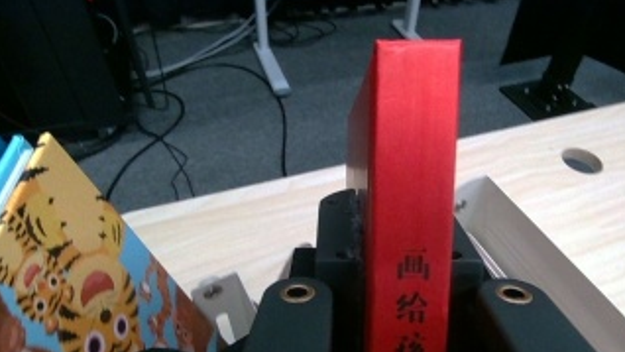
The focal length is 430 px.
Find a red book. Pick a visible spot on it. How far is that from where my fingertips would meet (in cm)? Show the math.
Where the fingertips would meet: at (378, 225), depth ≈ 11.4 cm
Red book: at (403, 113), depth ≈ 6.2 cm
Ahead = object depth - fingertip depth = 6.2 - 11.4 = -5.2 cm
Right of the fingertips ≈ -0.1 cm
Down from the fingertips ≈ -2.0 cm
Total distance = √(ahead² + right² + down²) = √((-5.2)² + (-0.1)² + (-2.0)²) = 5.6 cm
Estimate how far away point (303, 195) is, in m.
0.466
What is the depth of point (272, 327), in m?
0.064
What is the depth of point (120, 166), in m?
1.425
